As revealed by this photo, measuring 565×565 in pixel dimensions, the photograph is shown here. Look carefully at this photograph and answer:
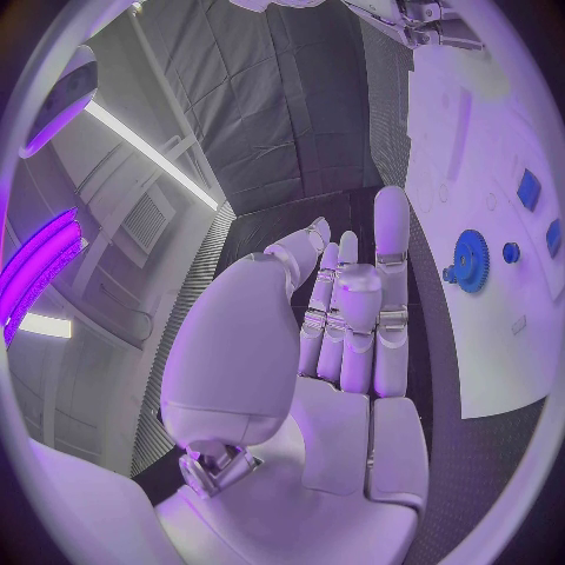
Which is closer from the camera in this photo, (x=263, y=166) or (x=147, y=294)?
(x=263, y=166)

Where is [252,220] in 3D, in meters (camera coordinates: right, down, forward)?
(-0.312, -0.478, 1.457)

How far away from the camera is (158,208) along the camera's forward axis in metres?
1.60

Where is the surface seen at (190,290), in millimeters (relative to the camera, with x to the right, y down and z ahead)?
(-913, 49, 1379)

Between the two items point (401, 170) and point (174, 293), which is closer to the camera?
point (401, 170)

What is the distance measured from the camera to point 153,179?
4.075ft

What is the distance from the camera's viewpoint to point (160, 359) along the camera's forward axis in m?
1.16

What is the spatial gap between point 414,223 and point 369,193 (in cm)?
99.7

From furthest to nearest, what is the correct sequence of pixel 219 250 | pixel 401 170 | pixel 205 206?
pixel 205 206, pixel 219 250, pixel 401 170

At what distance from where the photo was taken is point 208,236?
1.66 metres

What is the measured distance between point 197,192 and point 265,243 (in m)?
1.10

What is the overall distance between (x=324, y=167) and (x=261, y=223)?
647 mm

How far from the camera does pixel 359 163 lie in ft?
3.33

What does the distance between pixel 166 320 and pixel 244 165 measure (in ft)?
4.95

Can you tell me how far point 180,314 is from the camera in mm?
1286

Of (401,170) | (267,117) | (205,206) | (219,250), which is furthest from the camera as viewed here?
(205,206)

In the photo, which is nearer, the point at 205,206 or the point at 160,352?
the point at 160,352

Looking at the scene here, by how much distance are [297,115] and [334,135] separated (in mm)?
282

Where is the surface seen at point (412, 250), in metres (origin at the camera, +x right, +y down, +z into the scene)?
(0.307, -0.065, 0.314)

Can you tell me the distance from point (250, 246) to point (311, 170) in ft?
2.29

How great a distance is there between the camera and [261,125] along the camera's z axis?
920mm

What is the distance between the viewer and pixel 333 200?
1.19 m

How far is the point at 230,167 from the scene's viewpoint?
1.17m
